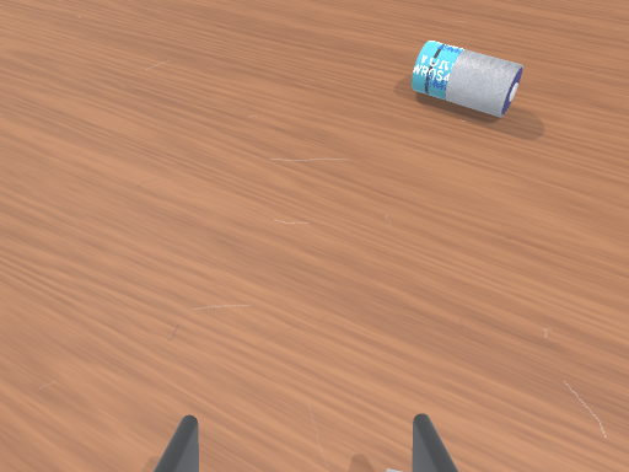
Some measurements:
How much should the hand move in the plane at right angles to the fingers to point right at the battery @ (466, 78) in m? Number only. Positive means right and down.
(0.099, -0.143)
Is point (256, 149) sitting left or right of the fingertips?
left
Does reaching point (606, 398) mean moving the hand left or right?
right
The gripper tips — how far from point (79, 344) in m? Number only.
0.108
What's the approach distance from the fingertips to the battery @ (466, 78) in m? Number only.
0.170
